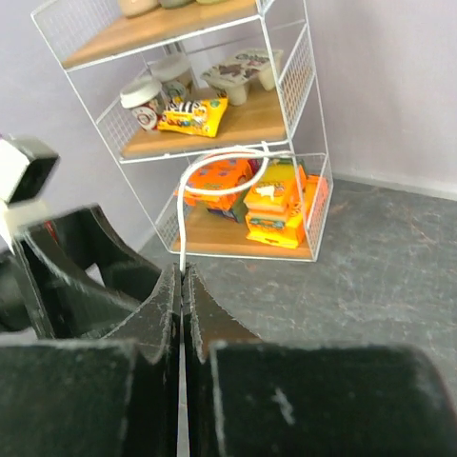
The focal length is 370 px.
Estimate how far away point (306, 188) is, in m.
0.685
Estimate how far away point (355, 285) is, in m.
0.577
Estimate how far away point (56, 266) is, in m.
0.219
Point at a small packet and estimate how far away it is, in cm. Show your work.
Location: (200, 116)
Edge pixels: (190, 134), (195, 100)
Size in pixels = sqrt((195 - 190)**2 + (134 - 100)**2) = 34 px
Physical size ~ 5.1 cm
Distance from the camera = focal length * physical size / size in pixels = 370 * 5.1 / 34 = 55.5 cm
